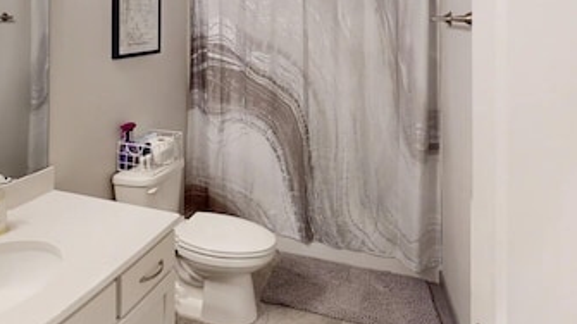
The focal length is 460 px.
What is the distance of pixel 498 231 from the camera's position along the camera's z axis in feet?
2.27

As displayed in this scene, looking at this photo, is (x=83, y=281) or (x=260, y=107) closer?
(x=83, y=281)

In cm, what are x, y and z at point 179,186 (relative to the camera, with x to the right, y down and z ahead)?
(-57, 13, 234)

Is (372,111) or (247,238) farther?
(372,111)

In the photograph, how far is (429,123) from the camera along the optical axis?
8.12 feet

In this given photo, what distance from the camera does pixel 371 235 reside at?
2.70 meters

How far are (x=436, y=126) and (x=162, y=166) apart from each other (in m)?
1.39

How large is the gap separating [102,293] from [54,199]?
0.60 m

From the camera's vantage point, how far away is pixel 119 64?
1.99 metres

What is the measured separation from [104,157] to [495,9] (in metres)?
1.69

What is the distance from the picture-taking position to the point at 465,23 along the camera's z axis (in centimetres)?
172

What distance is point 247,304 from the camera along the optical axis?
2.18 m

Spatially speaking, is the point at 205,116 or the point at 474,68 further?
the point at 205,116

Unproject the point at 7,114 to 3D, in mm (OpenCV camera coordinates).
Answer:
(-947, -158, 1418)

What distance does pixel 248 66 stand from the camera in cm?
266

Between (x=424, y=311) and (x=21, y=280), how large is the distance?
1869 millimetres

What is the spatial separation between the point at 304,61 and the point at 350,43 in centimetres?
26

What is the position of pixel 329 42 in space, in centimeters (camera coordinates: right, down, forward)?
(21, -66, 256)

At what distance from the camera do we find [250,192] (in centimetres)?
280

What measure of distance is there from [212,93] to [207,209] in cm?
72

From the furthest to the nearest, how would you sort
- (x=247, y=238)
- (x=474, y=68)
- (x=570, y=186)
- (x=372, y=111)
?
(x=372, y=111), (x=247, y=238), (x=474, y=68), (x=570, y=186)

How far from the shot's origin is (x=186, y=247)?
1998mm

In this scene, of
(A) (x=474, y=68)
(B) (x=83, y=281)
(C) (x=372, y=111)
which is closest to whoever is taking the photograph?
(A) (x=474, y=68)
